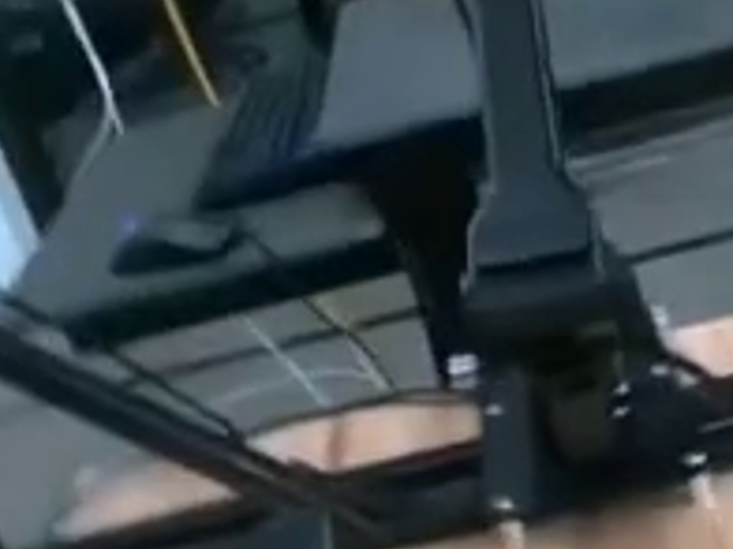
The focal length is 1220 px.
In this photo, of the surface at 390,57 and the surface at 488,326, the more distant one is the surface at 390,57.
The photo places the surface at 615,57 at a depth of 997 millimetres.
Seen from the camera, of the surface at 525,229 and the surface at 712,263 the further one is the surface at 712,263.
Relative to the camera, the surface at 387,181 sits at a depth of 1006 millimetres.
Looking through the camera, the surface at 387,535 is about 677 millimetres away.
